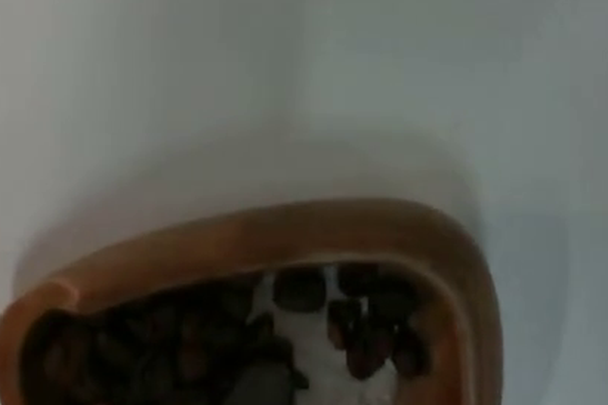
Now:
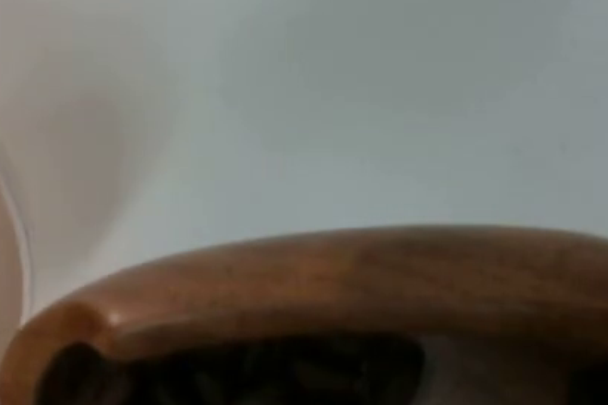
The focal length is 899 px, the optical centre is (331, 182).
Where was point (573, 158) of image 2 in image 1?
out of view
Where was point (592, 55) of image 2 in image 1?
out of view
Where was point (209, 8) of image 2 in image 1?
out of view
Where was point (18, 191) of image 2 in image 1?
out of view
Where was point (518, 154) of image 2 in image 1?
out of view
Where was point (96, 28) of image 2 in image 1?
out of view
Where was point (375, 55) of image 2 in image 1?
out of view
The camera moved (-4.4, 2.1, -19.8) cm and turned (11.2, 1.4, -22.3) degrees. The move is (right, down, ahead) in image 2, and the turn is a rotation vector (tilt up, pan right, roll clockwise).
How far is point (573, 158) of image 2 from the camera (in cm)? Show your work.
Same point in image 1: out of view, so can't triangulate
Depth: about 37.5 cm
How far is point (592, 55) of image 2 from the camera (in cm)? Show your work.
Same point in image 1: out of view, so can't triangulate
Depth: about 37.5 cm
